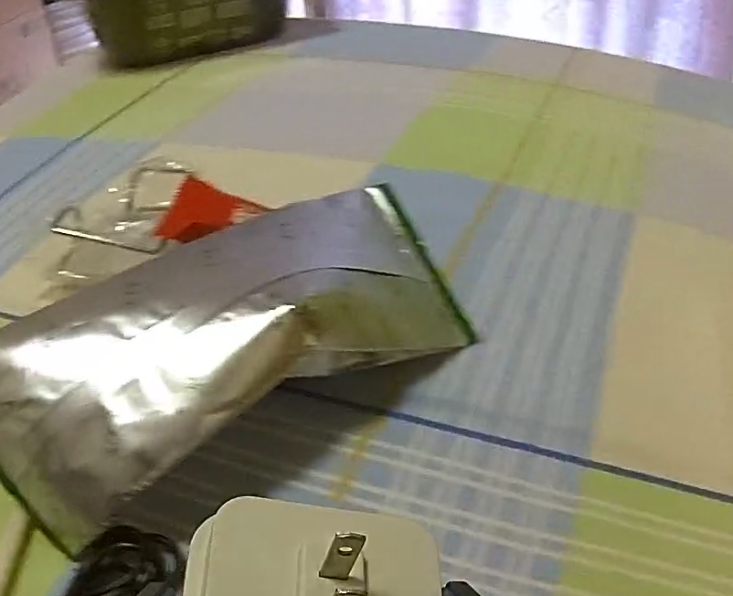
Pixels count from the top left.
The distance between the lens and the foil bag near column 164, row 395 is 19.0 centimetres.
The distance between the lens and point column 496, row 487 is 21.2 centimetres.
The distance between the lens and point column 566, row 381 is 24.9 centimetres.
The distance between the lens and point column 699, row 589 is 17.9 centimetres.
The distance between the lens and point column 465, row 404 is 24.1 centimetres.
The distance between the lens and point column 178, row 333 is 20.2 centimetres.
